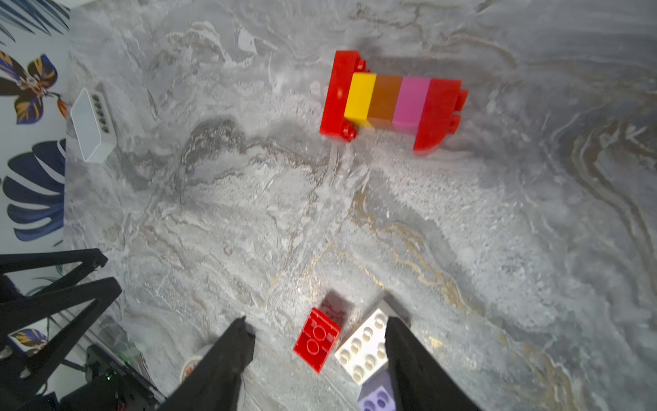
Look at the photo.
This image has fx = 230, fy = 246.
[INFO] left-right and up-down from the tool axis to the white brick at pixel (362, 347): 1.5 inches to the right, then 4.3 inches down
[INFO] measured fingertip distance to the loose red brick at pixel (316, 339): 5.6 inches
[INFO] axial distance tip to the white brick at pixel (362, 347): 2.5 inches
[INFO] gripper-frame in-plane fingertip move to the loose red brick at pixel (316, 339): 0.1 inches to the left, then 4.7 inches down
